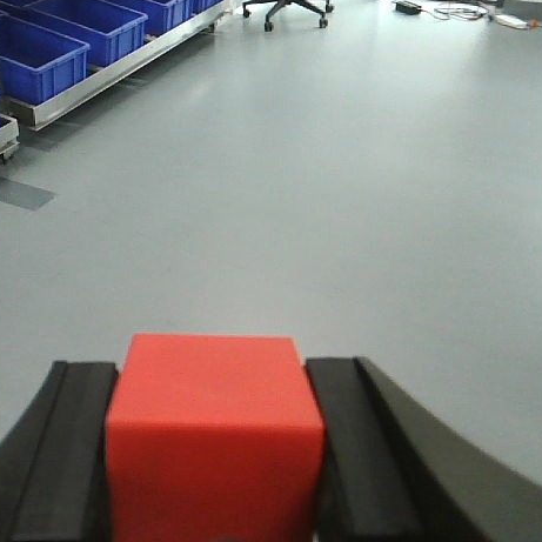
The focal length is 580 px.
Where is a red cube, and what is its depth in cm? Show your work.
Pixel: (214, 425)
Opposite edges: (107, 437), (322, 437)
Apparent span = 322 - 107 = 215 px
True span ≈ 3.4 cm
Depth = focal length * true span / apparent span = 580 * 3.4 / 215 = 9.2 cm
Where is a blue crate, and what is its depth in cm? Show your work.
Pixel: (96, 13)
Opposite edges: (37, 11), (140, 46)
Apparent span = sqrt((140 - 37)^2 + (46 - 11)^2) = 109 px
True span ≈ 48.6 cm
Depth = focal length * true span / apparent span = 580 * 48.6 / 109 = 258.6 cm
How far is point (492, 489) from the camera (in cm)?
7.5
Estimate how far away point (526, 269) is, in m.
1.665
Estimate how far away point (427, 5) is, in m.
3.823
